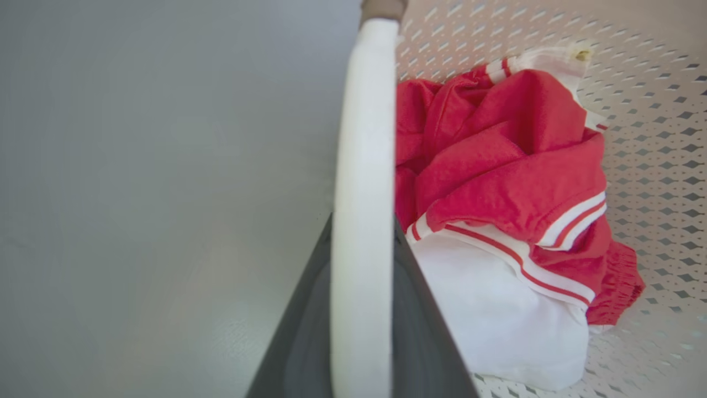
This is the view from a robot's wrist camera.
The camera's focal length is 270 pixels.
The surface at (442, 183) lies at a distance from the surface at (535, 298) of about 0.091 m.
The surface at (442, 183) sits 0.155 m from the camera.
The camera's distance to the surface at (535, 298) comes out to 0.159 m.
